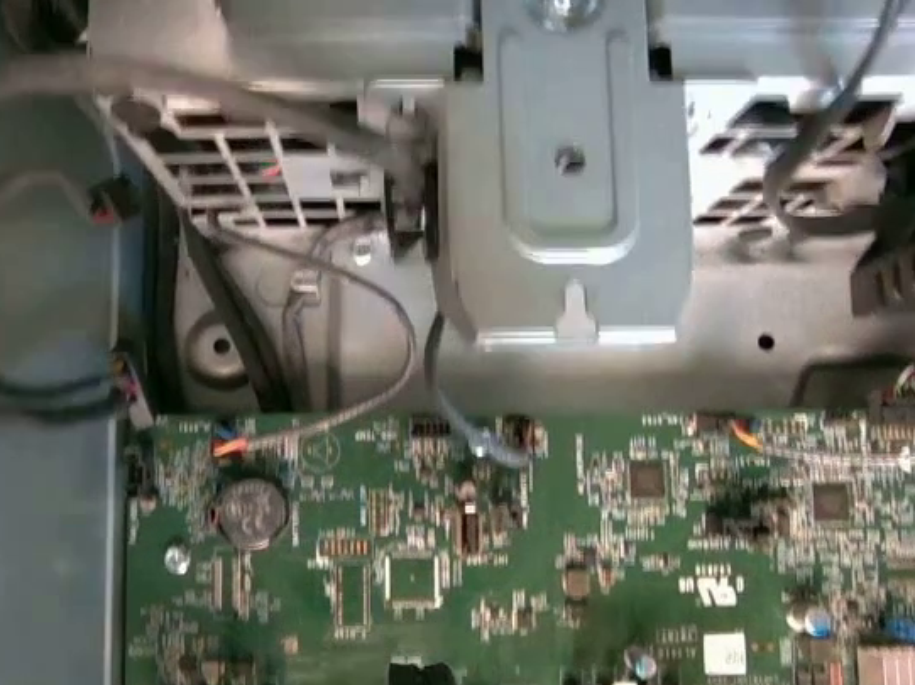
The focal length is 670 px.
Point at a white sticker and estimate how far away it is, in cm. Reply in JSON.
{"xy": [724, 650], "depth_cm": 20.5}
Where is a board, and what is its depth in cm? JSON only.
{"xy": [657, 542], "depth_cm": 20.8}
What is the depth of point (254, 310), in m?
0.23
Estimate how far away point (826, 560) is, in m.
0.21
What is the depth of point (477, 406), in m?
0.23
